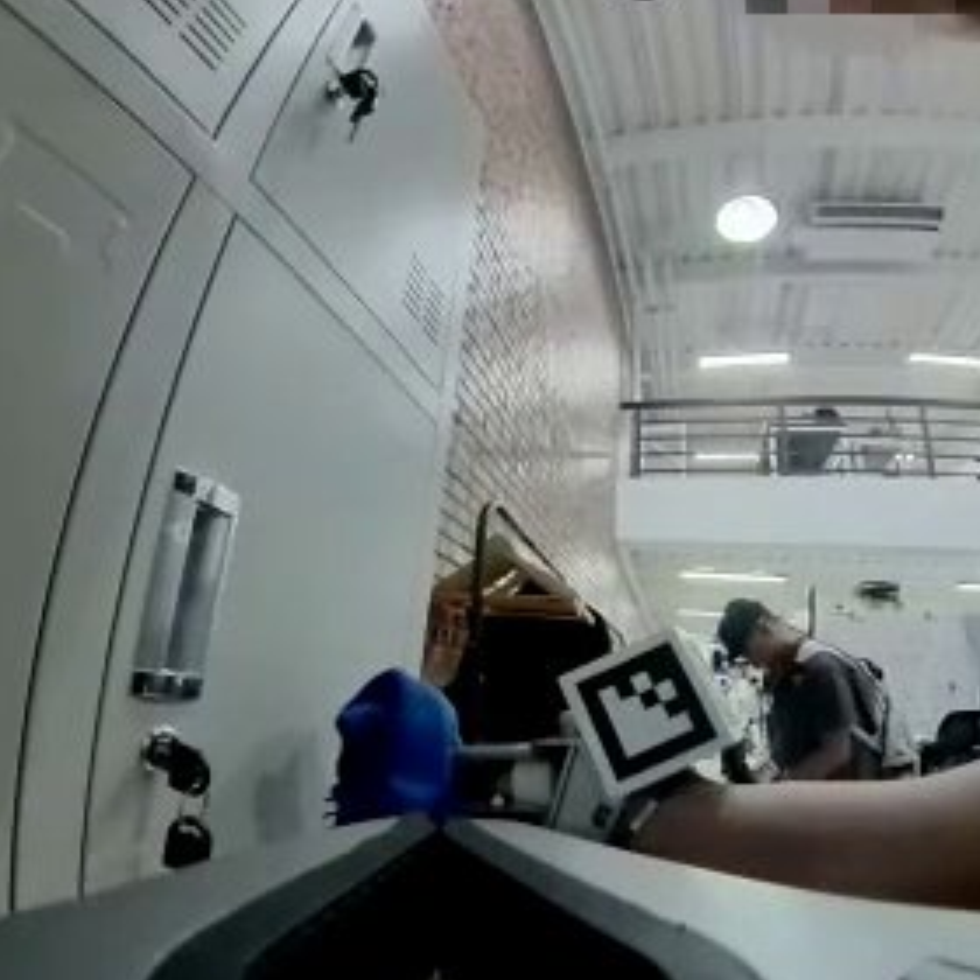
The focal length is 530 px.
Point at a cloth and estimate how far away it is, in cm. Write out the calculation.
Position in the image: (397, 747)
Edges: (341, 747), (460, 747)
Span in pixels = 460 - 341 = 119 px
Actual span ≈ 6.6 cm
Depth = focal length × actual span / span in pixels = 530 × 6.6 / 119 = 29.4 cm
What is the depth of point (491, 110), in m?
1.852
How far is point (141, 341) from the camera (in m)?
0.202
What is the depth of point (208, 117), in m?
0.215
